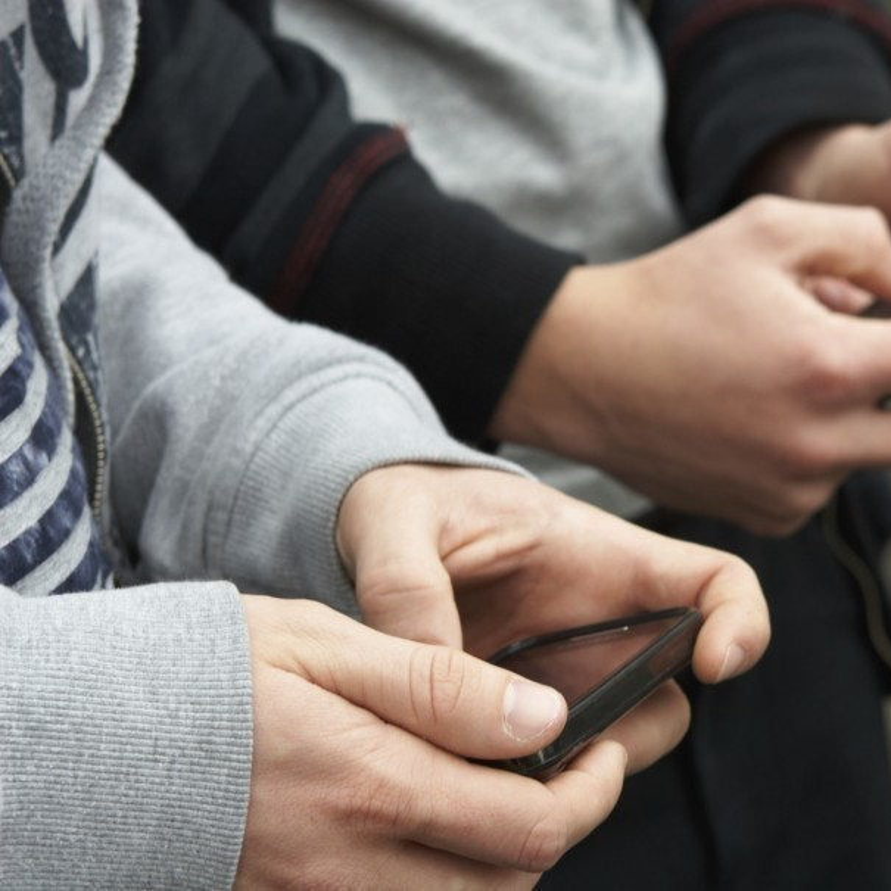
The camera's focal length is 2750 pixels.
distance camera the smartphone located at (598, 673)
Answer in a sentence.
From the lens, the smartphone located at (598, 673) is about 1032 mm away.

